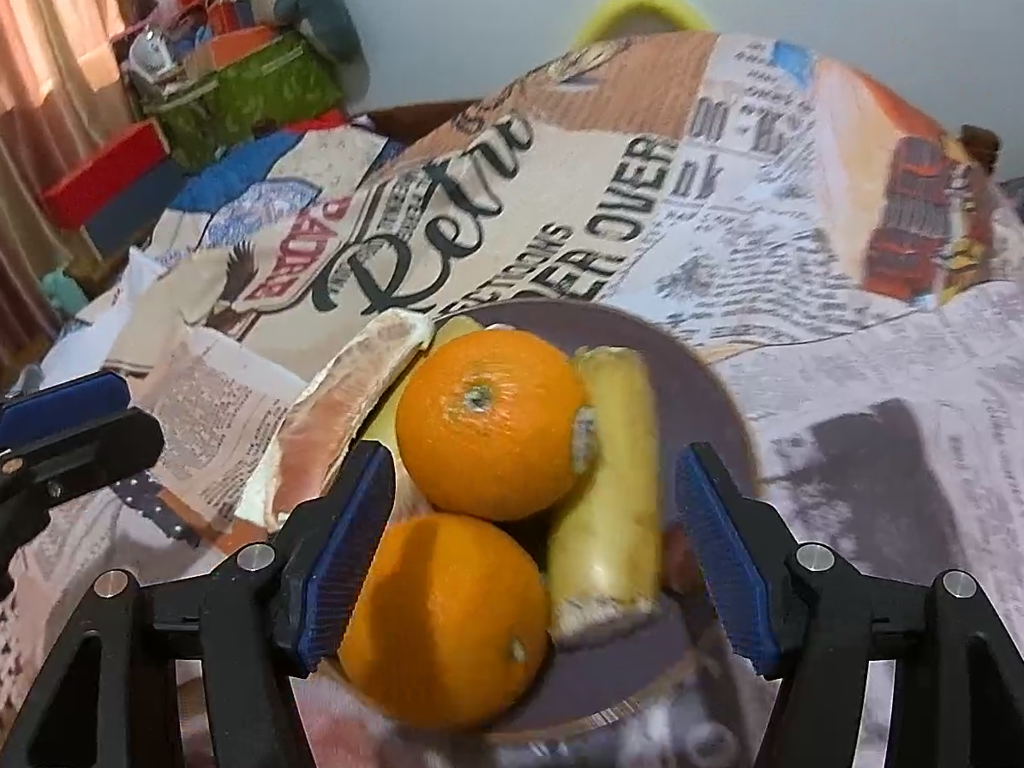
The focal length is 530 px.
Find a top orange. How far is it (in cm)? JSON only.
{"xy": [492, 422], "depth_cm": 14.7}
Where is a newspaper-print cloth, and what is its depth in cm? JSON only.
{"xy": [744, 194], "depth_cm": 37.5}
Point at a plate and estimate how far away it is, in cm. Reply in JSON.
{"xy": [587, 689], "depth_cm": 13.8}
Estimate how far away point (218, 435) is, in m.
0.242
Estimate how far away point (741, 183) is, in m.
0.386
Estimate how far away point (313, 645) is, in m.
0.062
